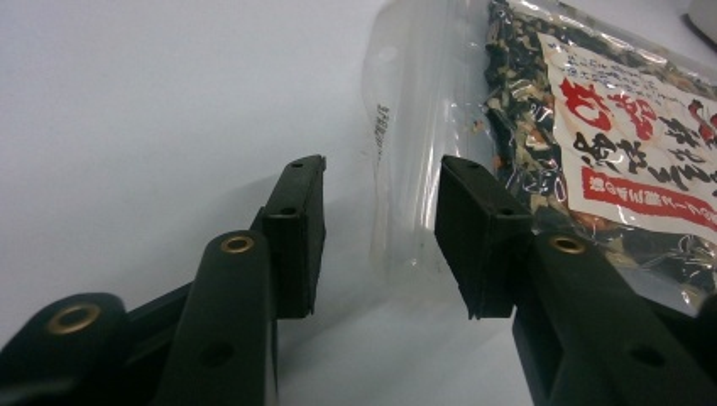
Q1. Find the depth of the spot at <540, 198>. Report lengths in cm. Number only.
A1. 12.1

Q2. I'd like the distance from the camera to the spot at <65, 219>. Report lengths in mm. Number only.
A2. 91

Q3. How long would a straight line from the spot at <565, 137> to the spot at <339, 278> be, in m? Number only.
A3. 0.102

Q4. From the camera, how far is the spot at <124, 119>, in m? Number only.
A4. 0.108

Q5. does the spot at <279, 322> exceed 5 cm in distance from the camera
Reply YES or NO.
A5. YES

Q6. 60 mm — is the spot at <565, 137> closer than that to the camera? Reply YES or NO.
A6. NO

